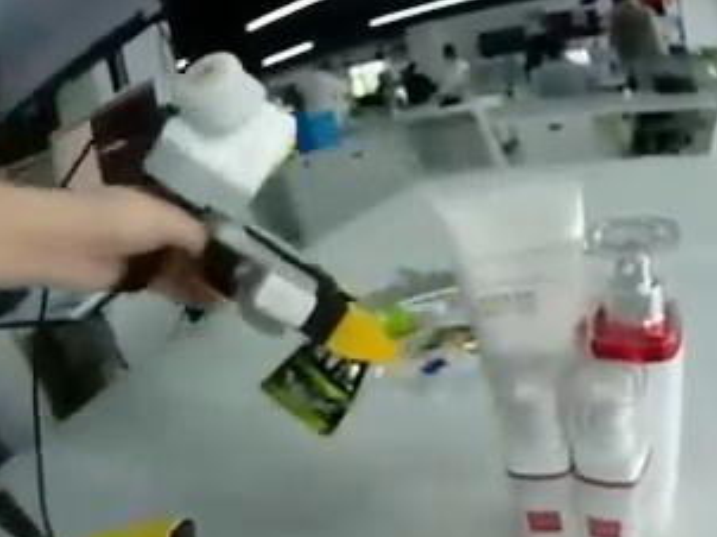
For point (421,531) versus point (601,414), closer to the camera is point (601,414).
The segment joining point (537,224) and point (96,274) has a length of 24cm.
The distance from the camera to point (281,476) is 36cm.
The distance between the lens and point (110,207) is 25cm.
